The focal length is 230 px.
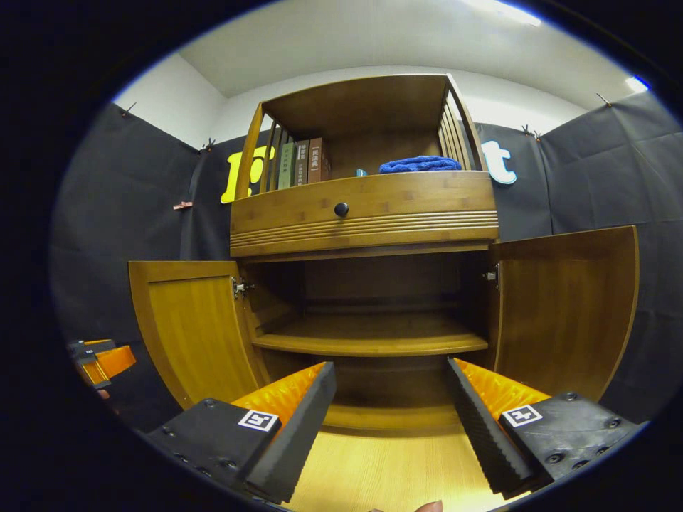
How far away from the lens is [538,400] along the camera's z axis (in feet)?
0.170

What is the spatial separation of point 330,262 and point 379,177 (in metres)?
0.497

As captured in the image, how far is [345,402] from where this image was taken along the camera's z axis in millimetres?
571

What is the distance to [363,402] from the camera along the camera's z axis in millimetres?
562

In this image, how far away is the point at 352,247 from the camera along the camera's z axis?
385mm

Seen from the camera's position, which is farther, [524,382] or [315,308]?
[315,308]

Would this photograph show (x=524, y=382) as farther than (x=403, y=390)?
No

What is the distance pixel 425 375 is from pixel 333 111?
108.0cm

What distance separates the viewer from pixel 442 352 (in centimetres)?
37.1

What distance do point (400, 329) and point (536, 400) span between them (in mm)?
511

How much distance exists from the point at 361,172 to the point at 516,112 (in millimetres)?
1193

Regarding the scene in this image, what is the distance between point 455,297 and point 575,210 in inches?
30.07

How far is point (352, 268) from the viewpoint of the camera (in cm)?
80.8

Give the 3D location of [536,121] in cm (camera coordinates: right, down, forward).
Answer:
(112.2, -99.0, 76.6)

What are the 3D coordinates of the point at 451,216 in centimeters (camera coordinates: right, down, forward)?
(18.1, -7.7, 34.4)

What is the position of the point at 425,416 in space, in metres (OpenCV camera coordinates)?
(0.200, 0.496, 0.440)

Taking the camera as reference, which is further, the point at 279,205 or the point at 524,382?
the point at 279,205

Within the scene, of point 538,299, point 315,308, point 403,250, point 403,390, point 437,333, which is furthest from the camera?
point 315,308

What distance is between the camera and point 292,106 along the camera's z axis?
528 mm

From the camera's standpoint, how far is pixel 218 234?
84.1 cm

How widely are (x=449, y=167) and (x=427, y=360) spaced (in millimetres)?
757

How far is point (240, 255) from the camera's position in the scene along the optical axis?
41.3 centimetres

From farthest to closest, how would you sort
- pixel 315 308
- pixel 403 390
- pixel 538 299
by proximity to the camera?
1. pixel 315 308
2. pixel 403 390
3. pixel 538 299
